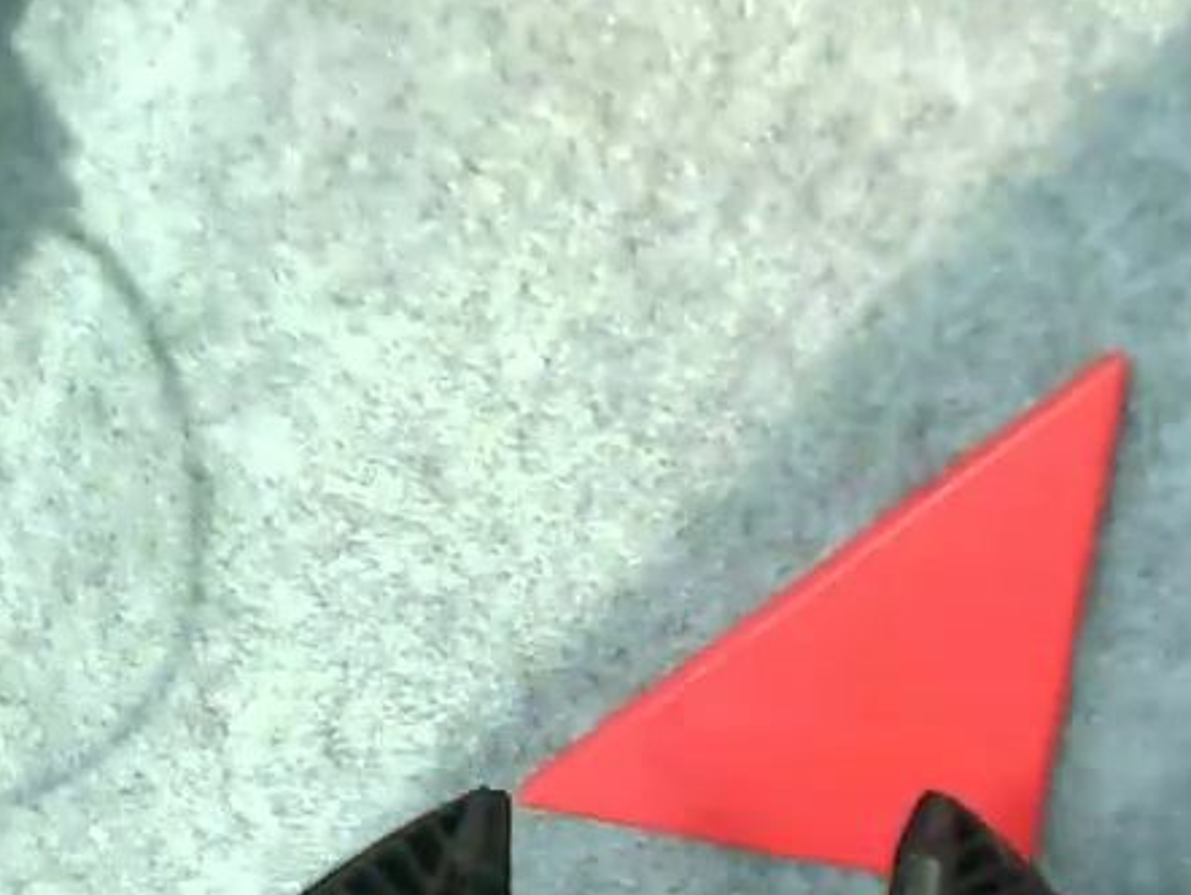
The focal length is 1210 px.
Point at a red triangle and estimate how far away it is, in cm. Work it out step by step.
Location: (879, 677)
Endpoints: (813, 569), (1020, 851)
Size in the image = √((1020 - 813)² + (851 - 569)²) = 350 px
Real size ≈ 4.6 cm
Depth = focal length × real size / size in the image = 1210 × 4.6 / 350 = 15.9 cm
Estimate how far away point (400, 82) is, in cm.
15.7
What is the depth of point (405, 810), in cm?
18.6
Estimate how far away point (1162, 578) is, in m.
0.150
